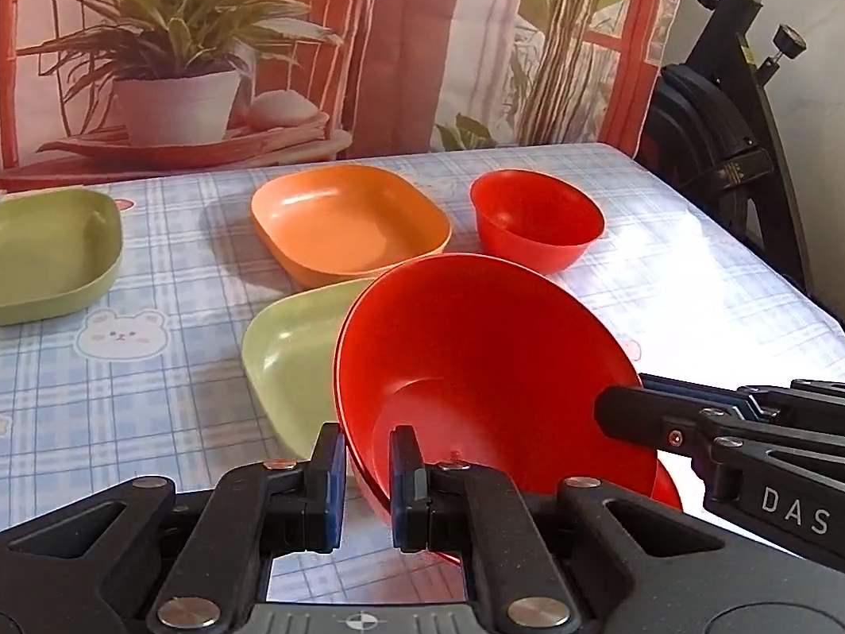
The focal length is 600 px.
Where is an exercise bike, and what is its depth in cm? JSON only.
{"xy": [711, 141], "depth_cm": 86.0}
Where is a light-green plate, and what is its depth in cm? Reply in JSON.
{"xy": [36, 256], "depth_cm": 44.2}
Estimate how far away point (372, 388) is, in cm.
20.2
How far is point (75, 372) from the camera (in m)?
0.363
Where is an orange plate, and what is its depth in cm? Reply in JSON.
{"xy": [336, 223], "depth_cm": 51.7}
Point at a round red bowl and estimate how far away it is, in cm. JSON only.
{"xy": [534, 220], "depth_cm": 52.8}
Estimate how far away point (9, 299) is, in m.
0.401
